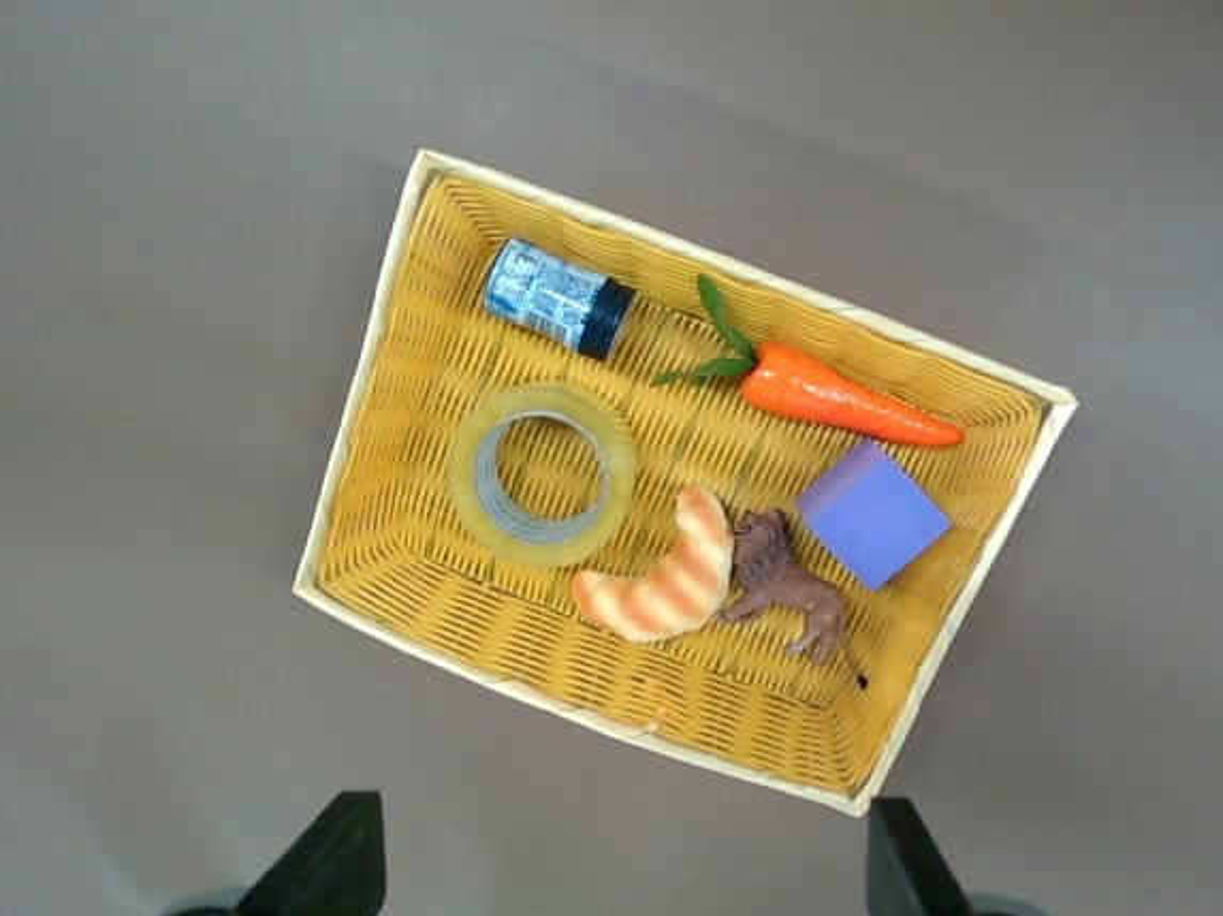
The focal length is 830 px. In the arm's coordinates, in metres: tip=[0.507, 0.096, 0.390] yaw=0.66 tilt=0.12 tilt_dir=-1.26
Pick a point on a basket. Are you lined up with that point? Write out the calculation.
Basket: pixel (713, 699)
Where the gripper would land: (689, 474)
Gap right in the image ≈ 0.015 m
Gap up in the image ≈ -0.147 m
Image right, in the arm's axes = (cos(yaw), sin(yaw)) = (cos(0.66), sin(0.66)) = (0.790, 0.613)
Image up, in the arm's axes = (-sin(yaw), cos(yaw)) = (-0.613, 0.790)
Move = gap right × image right + gap up × image up = 0.015 × (0.790, 0.613) + (-0.147) × (-0.613, 0.790) = (0.102, -0.107) m
New position = tip + move = (0.507, 0.096) + (0.102, -0.107) = (0.609, -0.011) m
Length of the move = √(0.102² + (-0.107)²) = 0.148 m
Lined up (within 0.02 m)? 0.148 ≥ 0.02, so no
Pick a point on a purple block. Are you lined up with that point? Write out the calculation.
Purple block: pixel (869, 513)
Where the gripper would land: (689, 474)
Gap right in the image ≈ 0.106 m
Gap up in the image ≈ -0.012 m
Image right, in the arm's axes = (cos(yaw), sin(yaw)) = (cos(0.66), sin(0.66)) = (0.790, 0.613)
Image up, in the arm's axes = (-sin(yaw), cos(yaw)) = (-0.613, 0.790)
Move = gap right × image right + gap up × image up = 0.106 × (0.790, 0.613) + (-0.012) × (-0.613, 0.790) = (0.091, 0.055) m
New position = tip + move = (0.507, 0.096) + (0.091, 0.055) = (0.598, 0.151) m
Length of the move = √(0.091² + 0.055²) = 0.106 m
Lined up (within 0.02 m)? 0.106 ≥ 0.02, so no
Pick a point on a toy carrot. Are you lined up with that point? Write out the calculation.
Toy carrot: pixel (790, 383)
Where the gripper would land: (689, 474)
Gap right in the image ≈ 0.062 m
Gap up in the image ≈ 0.061 m
Image right, in the arm's axes = (cos(yaw), sin(yaw)) = (cos(0.66), sin(0.66)) = (0.790, 0.613)
Image up, in the arm's axes = (-sin(yaw), cos(yaw)) = (-0.613, 0.790)
Move = gap right × image right + gap up × image up = 0.062 × (0.790, 0.613) + 0.061 × (-0.613, 0.790) = (0.012, 0.086) m
New position = tip + move = (0.507, 0.096) + (0.012, 0.086) = (0.519, 0.182) m
Length of the move = √(0.012² + 0.086²) = 0.087 m
Lined up (within 0.02 m)? 0.087 ≥ 0.02, so no
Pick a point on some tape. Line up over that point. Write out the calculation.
Tape: pixel (519, 534)
Where the gripper would land: (689, 474)
Gap right in the image ≈ -0.104 m
Gap up in the image ≈ -0.029 m
Image right, in the arm's axes = (cos(yaw), sin(yaw)) = (cos(0.66), sin(0.66)) = (0.790, 0.613)
Image up, in the arm's axes = (-sin(yaw), cos(yaw)) = (-0.613, 0.790)
Move = gap right × image right + gap up × image up = -0.104 × (0.790, 0.613) + (-0.029) × (-0.613, 0.790) = (-0.064, -0.087) m
New position = tip + move = (0.507, 0.096) + (-0.064, -0.087) = (0.443, 0.009) m
Length of the move = √((-0.064)² + (-0.087)²) = 0.108 m
Lined up before moving (within 0.02 m)? 0.108 ≥ 0.02, so no
